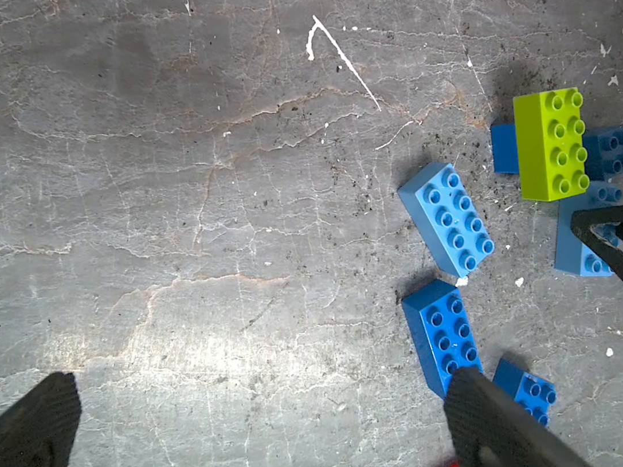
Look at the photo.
Question: is it lined up with the small blue brick seen at (x=436, y=200) within 50 mm or not
Answer yes or no.
Answer: no

Question: Find: distance between gripper tips and the blue square studded brick seen at (x=532, y=391).
Answer: approximately 263 mm

Question: Operator check: the lime-green brick seen at (x=547, y=114) left or right of TCP?
Answer: right

Question: How far forward must the end effector still travel before its fingertips draw level with the lime-green brick seen at (x=547, y=114)?
Answer: approximately 164 mm

